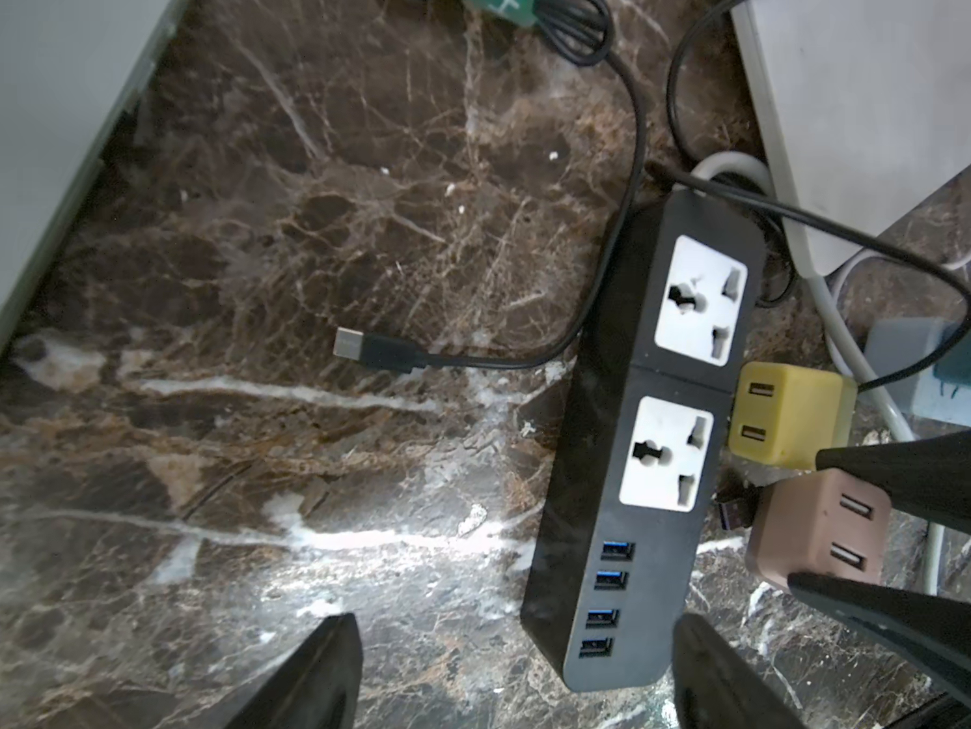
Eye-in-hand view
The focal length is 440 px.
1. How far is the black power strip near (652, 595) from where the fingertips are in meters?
0.076
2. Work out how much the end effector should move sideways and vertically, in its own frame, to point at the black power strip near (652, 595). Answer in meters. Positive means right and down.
(0.049, 0.040)
